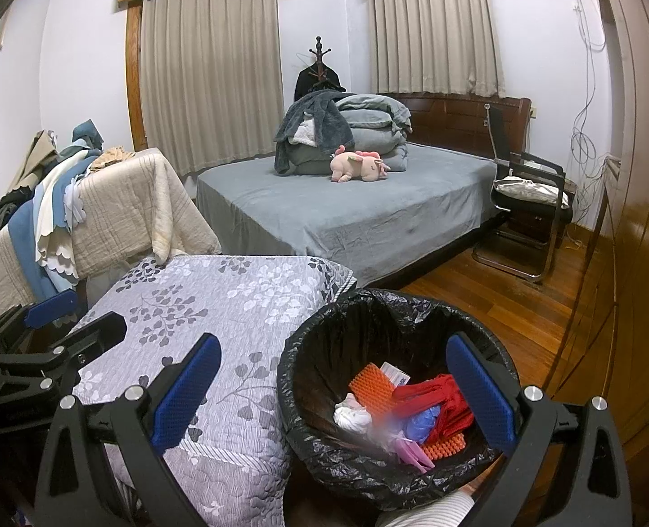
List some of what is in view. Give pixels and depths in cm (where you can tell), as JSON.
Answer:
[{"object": "lilac leaf-print quilt", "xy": [225, 306], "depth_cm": 52.2}, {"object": "black liner", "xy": [333, 338], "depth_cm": 44.1}, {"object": "striped sleeve", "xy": [418, 523]}]

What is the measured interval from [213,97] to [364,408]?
9.213ft

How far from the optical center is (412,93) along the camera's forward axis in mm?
2309

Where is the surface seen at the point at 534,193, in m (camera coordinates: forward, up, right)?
(1.093, 0.364, 1.081)

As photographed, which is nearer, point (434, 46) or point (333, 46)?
point (434, 46)

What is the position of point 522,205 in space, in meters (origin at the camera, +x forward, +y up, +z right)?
(1.142, 0.299, 1.023)

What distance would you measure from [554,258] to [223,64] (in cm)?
327.8

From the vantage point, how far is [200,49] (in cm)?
183.6

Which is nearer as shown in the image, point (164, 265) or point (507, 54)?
point (164, 265)

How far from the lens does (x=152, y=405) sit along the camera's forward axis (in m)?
0.07

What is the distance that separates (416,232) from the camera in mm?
1198

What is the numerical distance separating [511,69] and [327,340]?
8.223 feet

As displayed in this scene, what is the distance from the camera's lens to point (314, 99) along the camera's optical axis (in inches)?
58.59

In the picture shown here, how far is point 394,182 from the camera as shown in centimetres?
131.4

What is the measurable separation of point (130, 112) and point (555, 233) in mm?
3351

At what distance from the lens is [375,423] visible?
37.1 cm

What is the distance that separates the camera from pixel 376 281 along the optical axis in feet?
3.88

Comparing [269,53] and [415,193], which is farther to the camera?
[269,53]
